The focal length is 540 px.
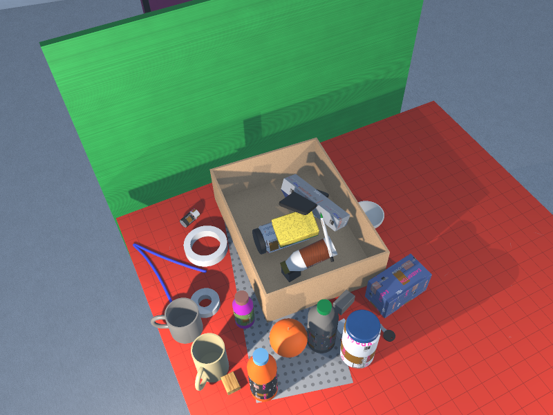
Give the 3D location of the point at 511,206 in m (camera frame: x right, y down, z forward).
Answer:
(0.626, -0.003, 1.428)

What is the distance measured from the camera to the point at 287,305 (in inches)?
47.44

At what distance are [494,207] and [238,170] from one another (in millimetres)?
690

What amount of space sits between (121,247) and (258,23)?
4.415 ft

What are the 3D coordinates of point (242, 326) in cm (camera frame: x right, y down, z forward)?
(-7.8, 27.1, 121.7)

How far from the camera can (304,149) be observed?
1445 mm

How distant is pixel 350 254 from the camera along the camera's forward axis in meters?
1.341

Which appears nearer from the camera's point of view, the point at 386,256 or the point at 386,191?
the point at 386,256

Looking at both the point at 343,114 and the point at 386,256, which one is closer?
the point at 386,256

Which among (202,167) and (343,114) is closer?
(202,167)

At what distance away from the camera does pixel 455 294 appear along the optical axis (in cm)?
126.6

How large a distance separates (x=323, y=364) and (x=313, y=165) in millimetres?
574

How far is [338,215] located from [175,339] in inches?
18.50

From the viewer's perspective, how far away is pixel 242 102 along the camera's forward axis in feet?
5.101

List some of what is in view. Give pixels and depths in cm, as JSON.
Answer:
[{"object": "box", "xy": [397, 285], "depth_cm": 120.4}, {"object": "sponge", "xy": [294, 228], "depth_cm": 127.0}, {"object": "bottle", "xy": [243, 310], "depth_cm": 116.2}]

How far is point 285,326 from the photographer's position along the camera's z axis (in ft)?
3.751

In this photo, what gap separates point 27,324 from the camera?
214.6cm

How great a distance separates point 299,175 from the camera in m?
1.510
